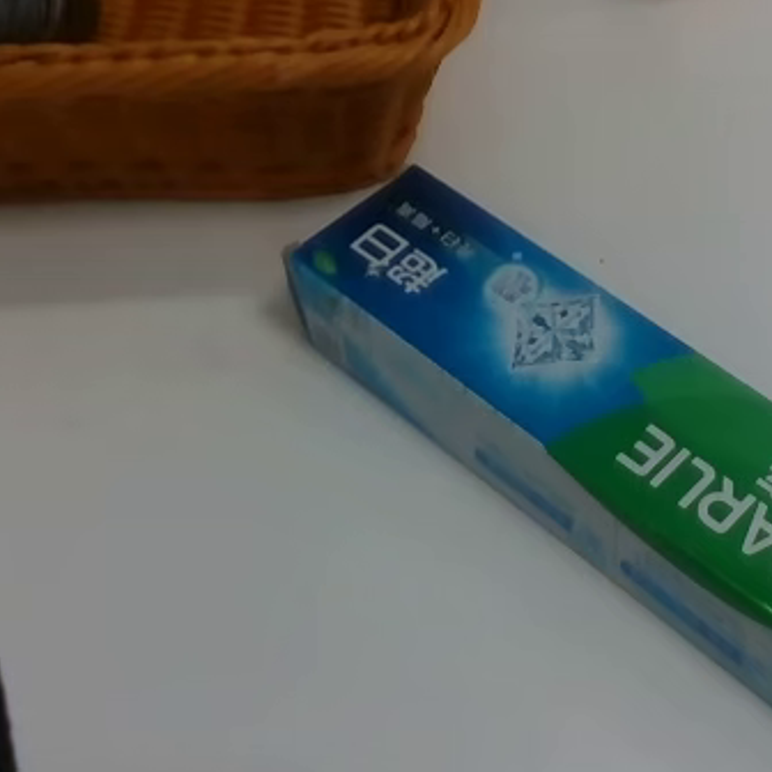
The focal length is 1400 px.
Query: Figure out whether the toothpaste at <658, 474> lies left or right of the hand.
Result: right
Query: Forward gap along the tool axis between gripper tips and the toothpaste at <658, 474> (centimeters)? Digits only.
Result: 24.6
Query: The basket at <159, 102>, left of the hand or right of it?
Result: left
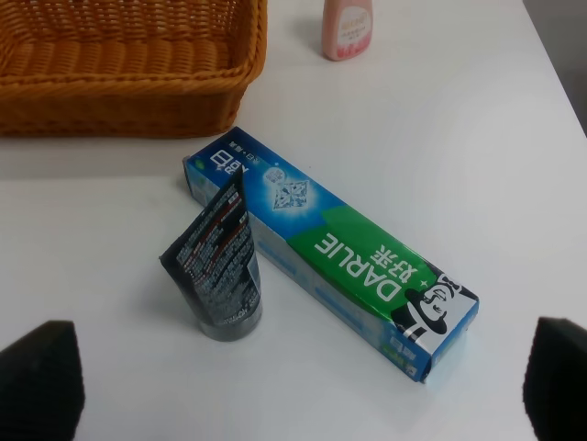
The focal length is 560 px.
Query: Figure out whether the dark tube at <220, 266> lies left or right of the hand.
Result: left
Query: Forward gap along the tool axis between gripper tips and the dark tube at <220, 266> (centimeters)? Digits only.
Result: 19.6
